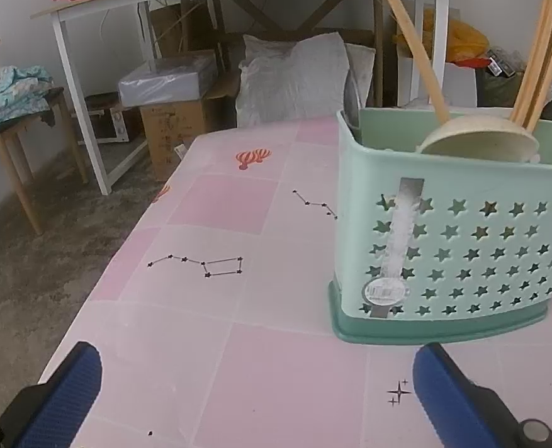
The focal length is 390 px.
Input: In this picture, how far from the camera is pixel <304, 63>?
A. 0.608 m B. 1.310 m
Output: B
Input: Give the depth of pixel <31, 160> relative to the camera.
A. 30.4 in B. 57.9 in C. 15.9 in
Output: B
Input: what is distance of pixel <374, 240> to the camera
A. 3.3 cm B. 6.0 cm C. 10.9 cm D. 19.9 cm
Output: D
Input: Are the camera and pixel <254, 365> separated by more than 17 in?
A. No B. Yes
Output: A
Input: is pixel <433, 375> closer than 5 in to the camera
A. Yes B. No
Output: A
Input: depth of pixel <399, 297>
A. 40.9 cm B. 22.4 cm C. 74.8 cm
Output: B
